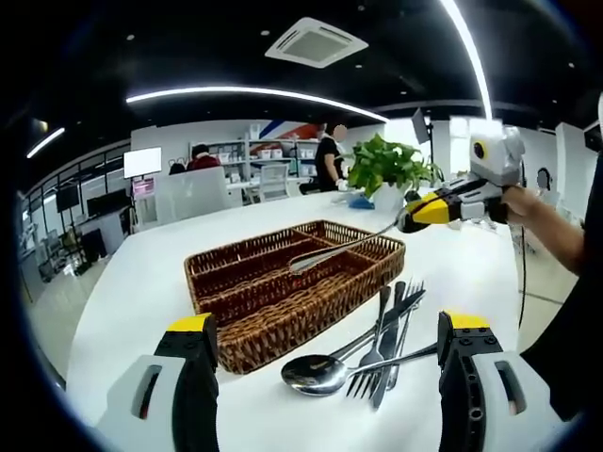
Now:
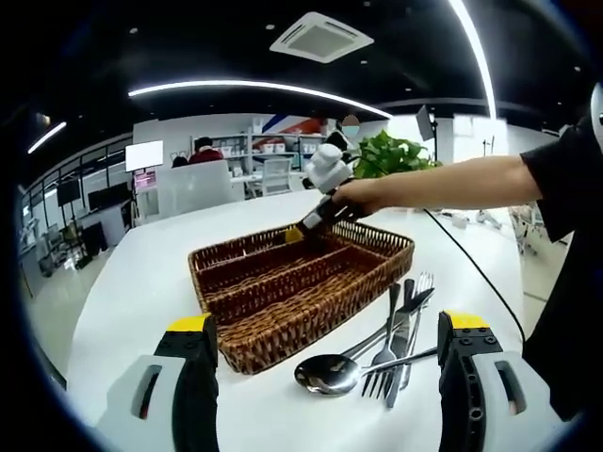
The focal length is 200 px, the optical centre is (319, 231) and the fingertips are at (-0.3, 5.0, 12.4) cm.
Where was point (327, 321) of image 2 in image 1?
[315, 323]
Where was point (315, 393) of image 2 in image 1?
[302, 393]
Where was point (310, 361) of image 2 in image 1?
[297, 361]
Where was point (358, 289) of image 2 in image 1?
[347, 292]
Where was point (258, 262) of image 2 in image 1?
[251, 266]
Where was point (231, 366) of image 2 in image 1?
[223, 366]
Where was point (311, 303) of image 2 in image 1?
[301, 306]
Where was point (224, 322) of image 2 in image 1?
[218, 324]
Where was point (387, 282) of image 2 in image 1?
[378, 285]
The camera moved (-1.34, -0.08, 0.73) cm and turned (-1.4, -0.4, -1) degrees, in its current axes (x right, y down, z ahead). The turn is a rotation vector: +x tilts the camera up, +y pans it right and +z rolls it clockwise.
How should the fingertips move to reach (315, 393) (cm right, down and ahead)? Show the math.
Same point in image 1: (302, 393)
Lens distortion: too large to triangulate
Estimated depth ≈ 13.1 cm
Right of the camera ≈ -0.4 cm
Down from the camera ≈ 13.9 cm
From the fingertips = (right, down, depth) - fingertips = (-0.4, 13.9, 13.1) - (-0.3, 5.0, 12.4) = (-0.1, 8.9, 0.7) cm
Between the fingers? no
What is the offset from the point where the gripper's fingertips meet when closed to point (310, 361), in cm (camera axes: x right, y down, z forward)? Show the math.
Same point in image 1: (297, 361)
Lens distortion: too large to triangulate
Estimated depth ≈ 15.4 cm
Right of the camera ≈ -0.8 cm
Down from the camera ≈ 11.7 cm
From the fingertips = (right, down, depth) - fingertips = (-0.8, 11.7, 15.4) - (-0.3, 5.0, 12.4) = (-0.5, 6.7, 3.0) cm
Between the fingers? no
